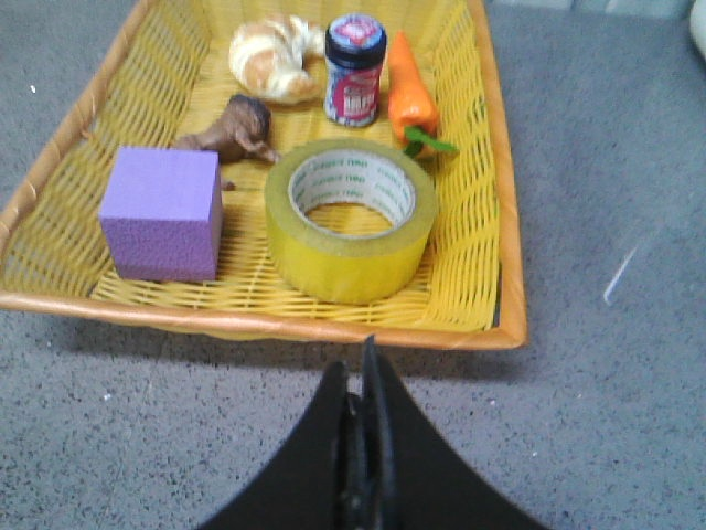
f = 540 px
Q1. how should u move the fingers to reach the brown basket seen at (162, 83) (side, height, depth)
Tell me briefly.
A1. About 0.160 meters left, 0.043 meters up and 0.372 meters forward.

Q2. How far left or right of the fingertips is the purple sponge block? Tell me briefly.
A2. Something like 0.111 meters left.

Q3. Lateral offset, tool tip to the tape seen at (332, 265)? Tell me briefly.
A3. Best guess: 0.014 meters left.

Q4. What's the along-axis gap between the gripper tips and the tape? Answer in a sentence.
A4. I'd say 0.197 meters.

